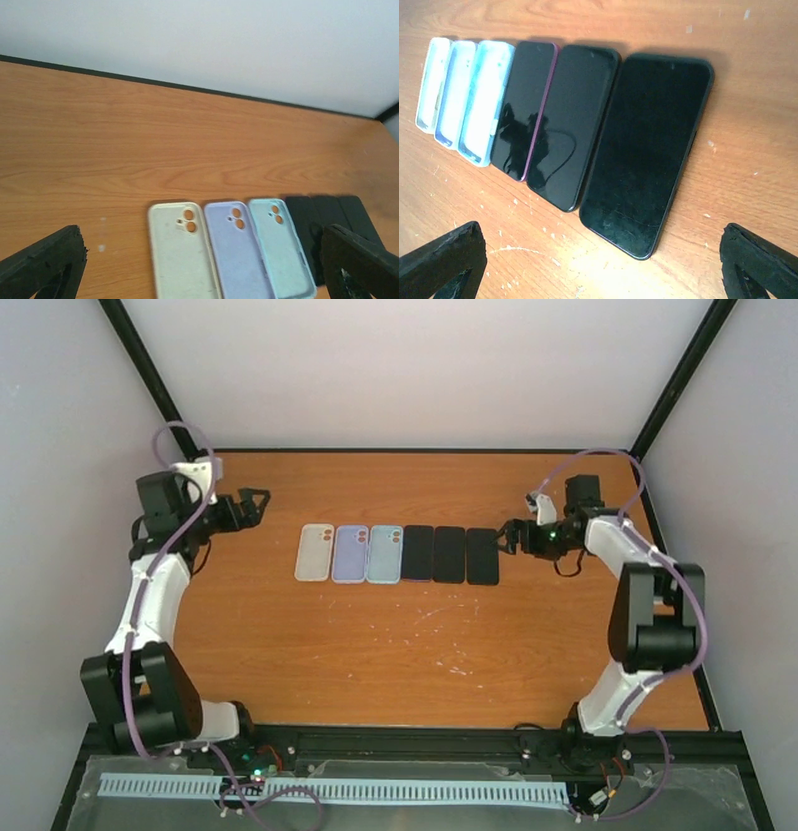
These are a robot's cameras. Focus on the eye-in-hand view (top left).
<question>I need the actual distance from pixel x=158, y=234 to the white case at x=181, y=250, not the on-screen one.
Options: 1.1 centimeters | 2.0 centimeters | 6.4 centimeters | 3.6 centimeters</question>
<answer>3.6 centimeters</answer>
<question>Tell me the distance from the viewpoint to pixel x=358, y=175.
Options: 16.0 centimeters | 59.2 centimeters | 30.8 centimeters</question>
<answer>59.2 centimeters</answer>
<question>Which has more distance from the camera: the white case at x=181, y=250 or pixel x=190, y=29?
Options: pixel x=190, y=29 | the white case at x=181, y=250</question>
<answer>pixel x=190, y=29</answer>
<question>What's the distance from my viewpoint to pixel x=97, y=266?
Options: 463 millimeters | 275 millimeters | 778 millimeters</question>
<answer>275 millimeters</answer>
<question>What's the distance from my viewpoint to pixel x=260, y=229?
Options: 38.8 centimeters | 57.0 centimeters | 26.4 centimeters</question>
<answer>38.8 centimeters</answer>
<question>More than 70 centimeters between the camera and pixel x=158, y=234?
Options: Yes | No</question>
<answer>No</answer>
